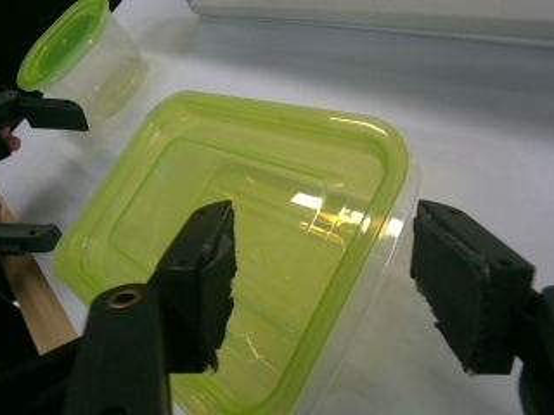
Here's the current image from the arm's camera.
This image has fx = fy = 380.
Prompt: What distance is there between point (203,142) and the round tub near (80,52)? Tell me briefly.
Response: Estimated: 0.138 m.

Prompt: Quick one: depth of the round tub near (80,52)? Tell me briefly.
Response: Depth: 0.297 m.

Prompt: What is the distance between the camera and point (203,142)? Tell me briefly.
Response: Somewhere near 0.251 m.

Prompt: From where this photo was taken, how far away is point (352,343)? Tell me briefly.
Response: Close to 0.148 m.

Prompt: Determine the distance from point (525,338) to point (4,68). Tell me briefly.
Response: Roughly 1.249 m in a straight line.

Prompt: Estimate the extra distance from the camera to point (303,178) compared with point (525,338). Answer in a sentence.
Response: My estimate is 0.130 m.

